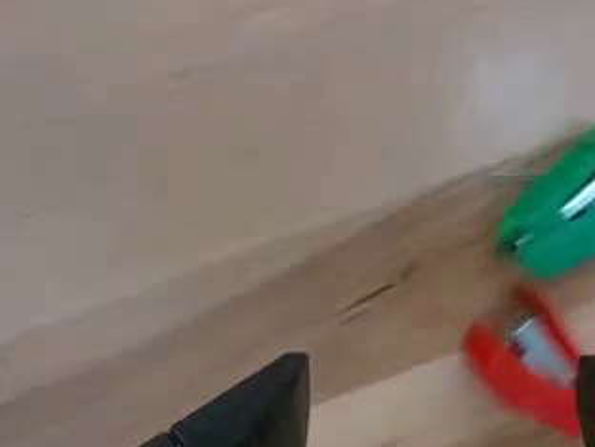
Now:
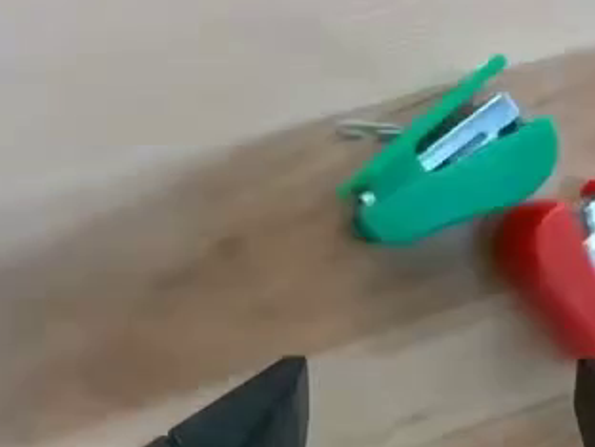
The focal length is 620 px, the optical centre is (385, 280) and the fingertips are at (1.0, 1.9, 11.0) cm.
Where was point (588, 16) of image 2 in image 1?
out of view
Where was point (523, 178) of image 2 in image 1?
out of view
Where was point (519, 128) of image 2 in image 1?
out of view
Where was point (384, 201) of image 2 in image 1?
[534, 245]
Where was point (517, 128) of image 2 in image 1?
out of view
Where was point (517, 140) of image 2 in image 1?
out of view
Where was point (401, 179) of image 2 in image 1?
[549, 226]
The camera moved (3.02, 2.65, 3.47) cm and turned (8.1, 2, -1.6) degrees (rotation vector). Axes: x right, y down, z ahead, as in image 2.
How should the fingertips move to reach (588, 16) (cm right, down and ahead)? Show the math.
Match in image 1: out of view, so can't triangulate
Depth by eye ~ 12.8 cm
Right of the camera = (x - centre x) * depth / focal length = (588 - 385) * 12.8 / 620 = 4.2 cm
Down from the camera = (y - centre y) * depth / focal length = (16 - 280) * 12.8 / 620 = -5.5 cm
From the fingertips = (right, down, depth) - fingertips = (4.2, -5.5, 12.8) - (1.0, 1.9, 11.0) = (3.2, -7.4, 1.8) cm
Between the fingers? no
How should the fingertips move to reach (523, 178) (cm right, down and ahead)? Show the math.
Match in image 1: out of view, so can't triangulate
Depth by eye ~ 11.3 cm
Right of the camera = (x - centre x) * depth / focal length = (523 - 385) * 11.3 / 620 = 2.5 cm
Down from the camera = (y - centre y) * depth / focal length = (178 - 280) * 11.3 / 620 = -1.9 cm
From the fingertips = (right, down, depth) - fingertips = (2.5, -1.9, 11.3) - (1.0, 1.9, 11.0) = (1.5, -3.8, 0.3) cm
Between the fingers? no
